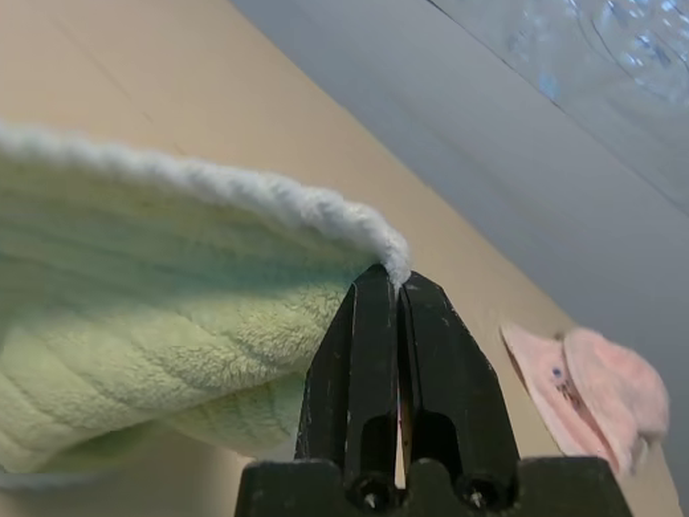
**Question:** Along the optical axis, what's the offset from the surface at (210, 25) to the surface at (460, 23)? In centimeters, please. Number only.
**Answer:** 25.6

**Question:** Taking the surface at (326, 208) as the closer one, how much farther is the surface at (53, 118)? In centimeters, please. Number only.
**Answer:** 27.9

**Question:** Measure the straight-line distance from the surface at (591, 473) to the surface at (127, 370). In centimeters, please. Number only.
**Answer:** 11.1

**Question:** Give me the range from the camera to the surface at (400, 85). In centimeters, please. Number only.
**Answer:** 124.2

**Question:** Tell me the distance from the viewpoint to the surface at (591, 473). In centimeters, please. Number only.
**Answer:** 6.5

**Question:** Along the viewing direction, how far away is the surface at (127, 370)? In centimeters, please. Number only.
**Answer:** 13.5

**Question:** What's the 3D distance the surface at (210, 25) to the surface at (326, 208)? In centimeters, please. Number only.
**Answer:** 89.8

